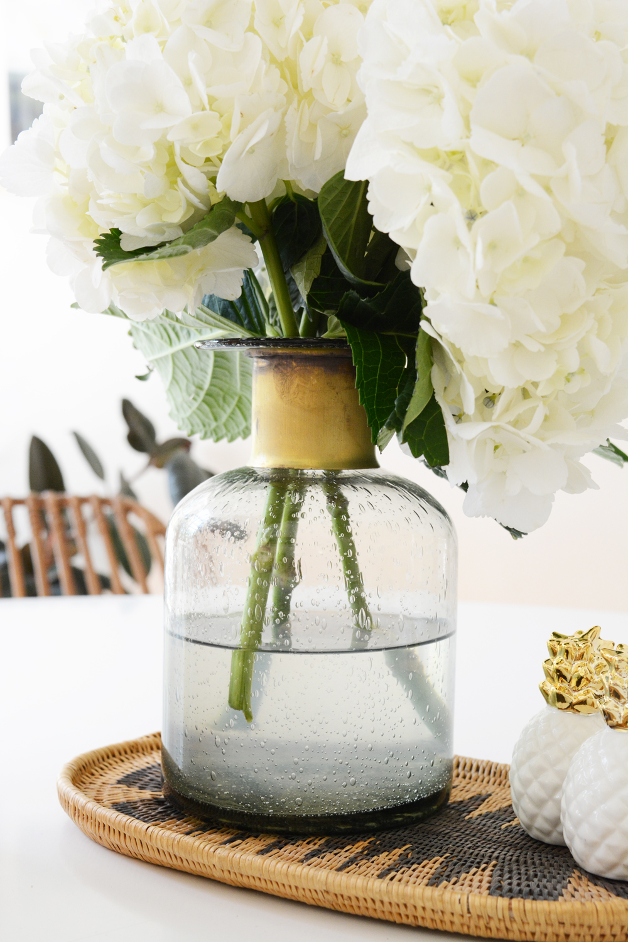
Measured from the camera, the glass vase is 73.0 cm away.
The ceramic pineapple ornament @ [557, 731] appears at a camera distance of 71.6 cm.
The range from the camera to the surface at [380, 268] is 70.6 cm.
The surface at [408, 647] sits 73.6 cm from the camera.
The z-distance from the camera to the surface at [336, 534] is 72.8 cm.
The z-distance from the camera to the surface at [286, 747] is 71.2 cm.
